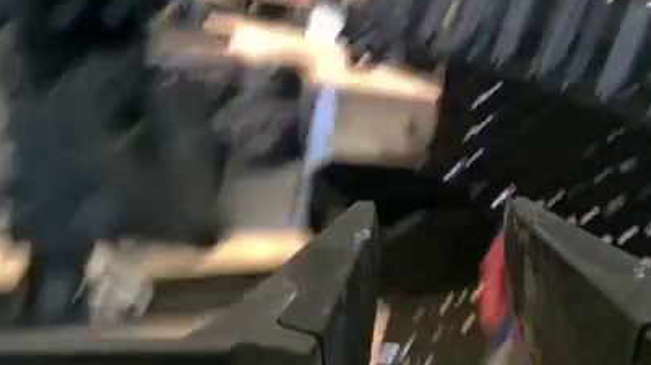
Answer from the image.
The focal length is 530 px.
camera-to-board at pixel (646, 125) distance: 0.263 m
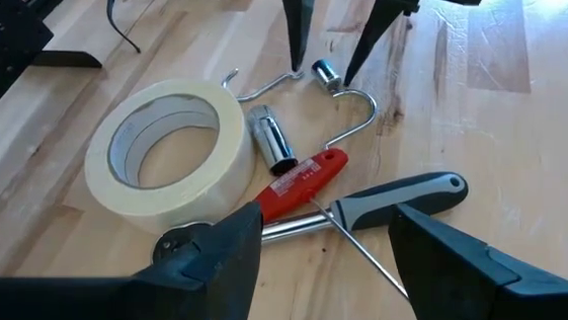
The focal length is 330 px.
camera-to-point (382, 37) distance: 0.299 m
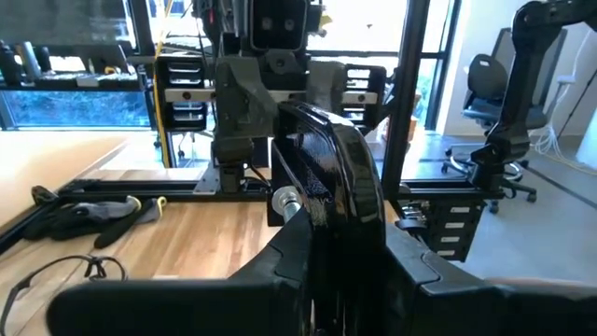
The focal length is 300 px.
camera-to-dark bar at pixel (326, 177) distance: 0.093 m
